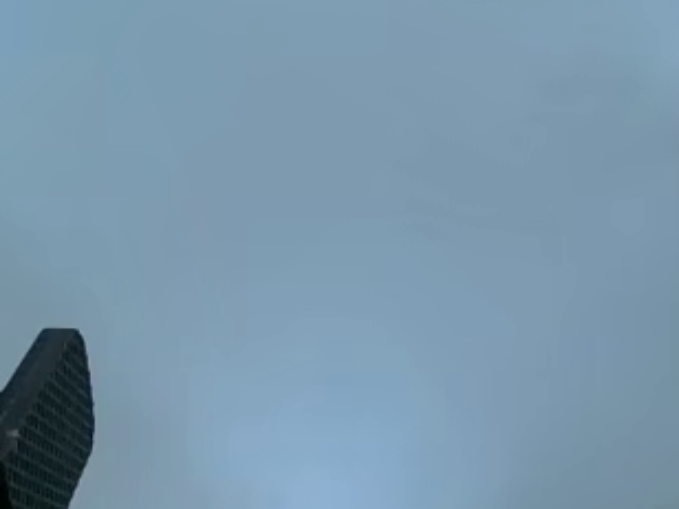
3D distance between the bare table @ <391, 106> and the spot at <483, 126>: 0.06 m
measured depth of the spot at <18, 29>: 0.55 m
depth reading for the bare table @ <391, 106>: 0.60 m
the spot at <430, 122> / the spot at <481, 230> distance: 0.07 m
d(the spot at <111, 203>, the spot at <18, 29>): 0.11 m
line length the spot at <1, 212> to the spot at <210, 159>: 0.12 m
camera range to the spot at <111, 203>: 0.54 m
